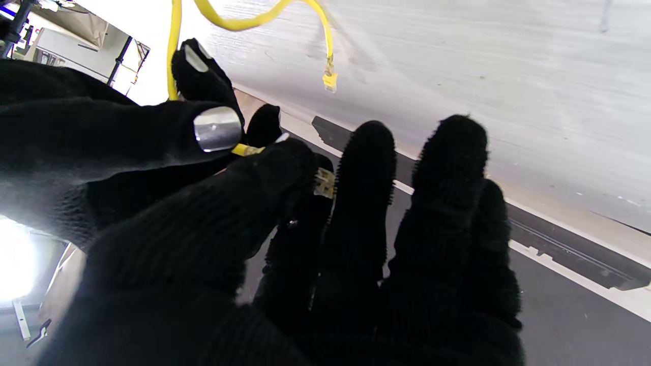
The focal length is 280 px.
Q1. Find any worktop. Give the pixel, then the depth in centimeters.
A1. (x=483, y=75), 19.1cm

Q2. From the camera, how far is pixel (x=412, y=16), in centimeters?
A2. It's 16.8cm away.

